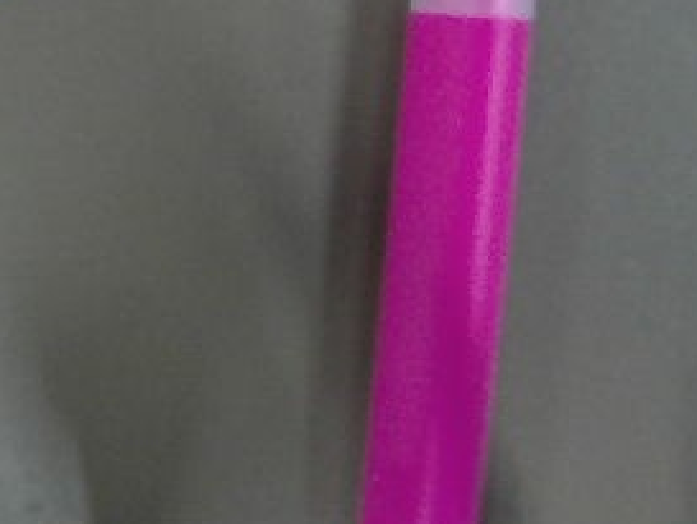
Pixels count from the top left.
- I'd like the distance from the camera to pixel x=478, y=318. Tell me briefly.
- The camera sees pixel x=478, y=318 at a depth of 14.7 centimetres.
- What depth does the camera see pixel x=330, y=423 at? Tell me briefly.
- In this image, the depth of pixel x=330, y=423 is roughly 15.8 centimetres.
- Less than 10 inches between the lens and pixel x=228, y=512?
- Yes
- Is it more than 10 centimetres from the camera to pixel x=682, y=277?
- Yes
